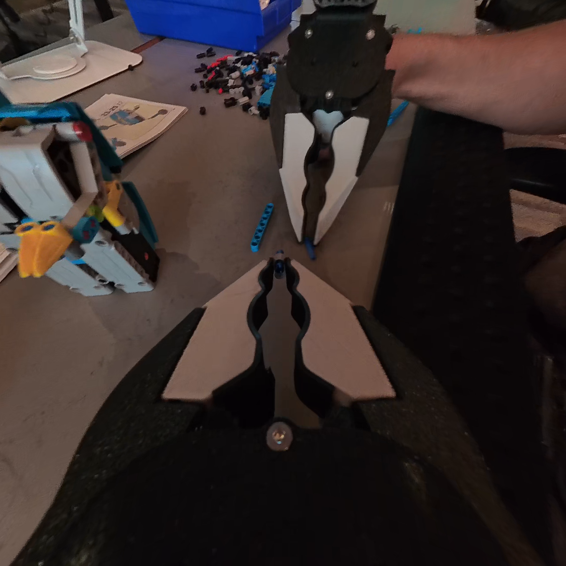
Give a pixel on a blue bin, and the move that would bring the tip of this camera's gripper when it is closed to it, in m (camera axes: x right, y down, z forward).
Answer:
(208, 18), offset (-0.131, -0.453, 0.267)

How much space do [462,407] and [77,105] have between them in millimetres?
263

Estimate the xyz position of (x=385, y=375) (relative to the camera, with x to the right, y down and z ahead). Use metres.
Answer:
(0.030, 0.027, 0.069)

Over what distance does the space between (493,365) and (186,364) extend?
0.589 ft

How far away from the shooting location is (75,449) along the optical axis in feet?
0.463

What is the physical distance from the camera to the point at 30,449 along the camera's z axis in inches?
5.55

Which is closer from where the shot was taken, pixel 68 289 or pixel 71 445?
pixel 71 445

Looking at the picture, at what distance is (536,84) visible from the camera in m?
0.235

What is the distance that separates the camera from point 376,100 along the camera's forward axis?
0.176 metres

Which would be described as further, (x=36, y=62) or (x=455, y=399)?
(x=36, y=62)

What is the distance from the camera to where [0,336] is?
174mm

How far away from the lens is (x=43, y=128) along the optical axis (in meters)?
0.109

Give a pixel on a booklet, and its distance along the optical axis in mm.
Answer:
[134,122], 313 mm

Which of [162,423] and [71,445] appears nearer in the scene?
[162,423]

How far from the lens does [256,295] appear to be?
0.100 meters

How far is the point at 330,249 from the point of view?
0.715 feet

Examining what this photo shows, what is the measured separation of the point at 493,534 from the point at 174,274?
0.213 meters

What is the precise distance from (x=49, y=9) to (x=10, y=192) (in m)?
3.875

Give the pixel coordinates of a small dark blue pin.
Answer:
(278, 270)

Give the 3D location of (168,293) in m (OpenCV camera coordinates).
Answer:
(-0.093, 0.008, 0.193)
